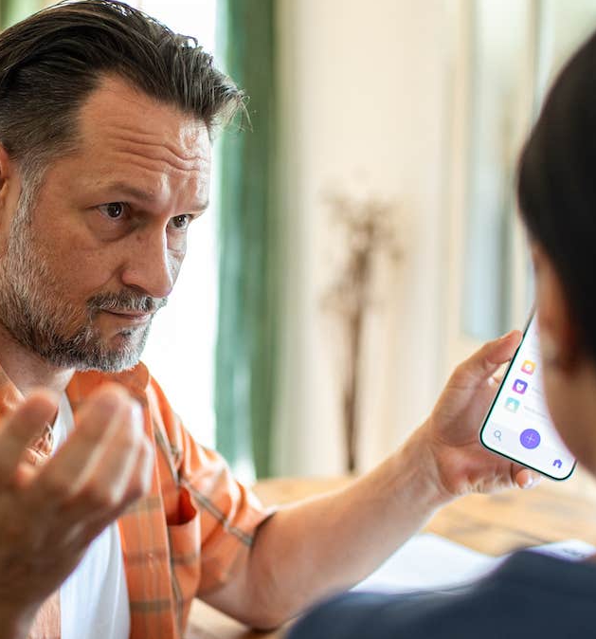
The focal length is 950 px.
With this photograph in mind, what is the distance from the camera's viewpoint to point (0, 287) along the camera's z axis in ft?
3.69

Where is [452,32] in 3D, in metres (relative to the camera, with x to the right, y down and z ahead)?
(0.50, -0.93, 3.09)

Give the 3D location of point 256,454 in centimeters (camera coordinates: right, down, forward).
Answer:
(-17, 54, 382)

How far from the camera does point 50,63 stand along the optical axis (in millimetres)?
1124

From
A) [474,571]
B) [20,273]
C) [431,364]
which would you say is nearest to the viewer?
[20,273]

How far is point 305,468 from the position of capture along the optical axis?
3.88 m

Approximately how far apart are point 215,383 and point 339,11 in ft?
5.04

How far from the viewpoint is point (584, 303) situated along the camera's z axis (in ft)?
1.54

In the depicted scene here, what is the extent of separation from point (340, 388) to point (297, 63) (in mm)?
1291

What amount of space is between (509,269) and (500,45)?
0.70 m

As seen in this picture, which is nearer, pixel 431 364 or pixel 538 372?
pixel 538 372

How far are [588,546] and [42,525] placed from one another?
988mm

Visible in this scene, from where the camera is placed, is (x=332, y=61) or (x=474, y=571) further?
(x=332, y=61)

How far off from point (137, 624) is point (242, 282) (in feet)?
8.79

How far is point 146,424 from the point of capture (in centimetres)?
125

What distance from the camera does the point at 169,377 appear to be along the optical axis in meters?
4.97

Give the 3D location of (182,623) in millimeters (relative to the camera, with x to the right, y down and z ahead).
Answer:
(-149, 390, 1224)

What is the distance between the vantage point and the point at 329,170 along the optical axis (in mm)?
3676

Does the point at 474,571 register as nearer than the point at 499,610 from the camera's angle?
No

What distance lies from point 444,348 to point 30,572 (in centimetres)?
261

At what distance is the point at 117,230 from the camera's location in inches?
45.0

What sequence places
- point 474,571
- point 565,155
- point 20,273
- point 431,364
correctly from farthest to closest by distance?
point 431,364, point 474,571, point 20,273, point 565,155

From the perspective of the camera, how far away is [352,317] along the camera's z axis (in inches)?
133
